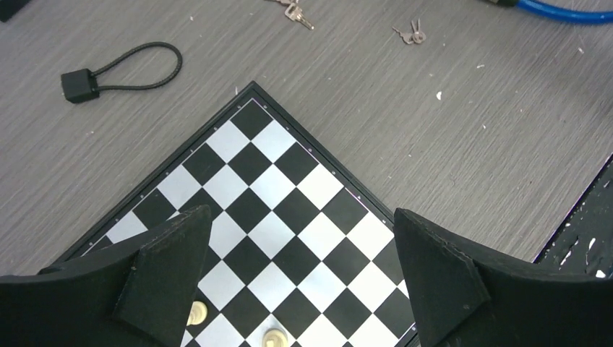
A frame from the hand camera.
Q1. What's the distance from my viewpoint to the surface at (529, 209)? [inches] Just the number.
A1. 13.5

Q2. What is the direct line distance between the surface at (306, 118) and the surface at (540, 84)? [inches] Just the number.
A2. 11.2

Q3. How far from the surface at (246, 22) is the surface at (527, 133)? [inches] Just the number.
A3. 14.3

Q4. the surface at (306, 118) further than 6.1 inches from cam
(yes/no)
A4. Yes

